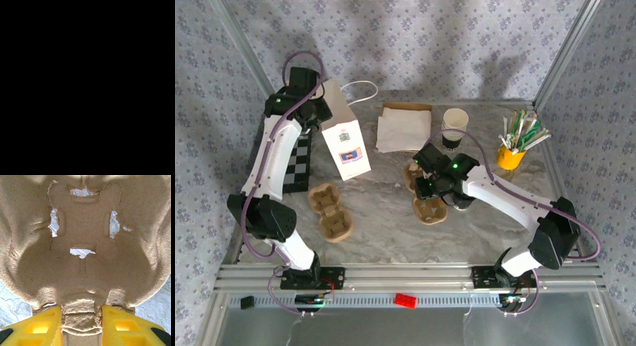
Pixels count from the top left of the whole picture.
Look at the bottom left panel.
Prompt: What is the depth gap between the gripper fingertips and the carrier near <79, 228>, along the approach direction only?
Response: Around 2.9 centimetres to go.

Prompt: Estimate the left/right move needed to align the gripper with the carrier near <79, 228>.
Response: 0.1 centimetres to the left, roughly.

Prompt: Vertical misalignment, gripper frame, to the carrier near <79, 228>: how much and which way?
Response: Offset is 5.0 centimetres up.

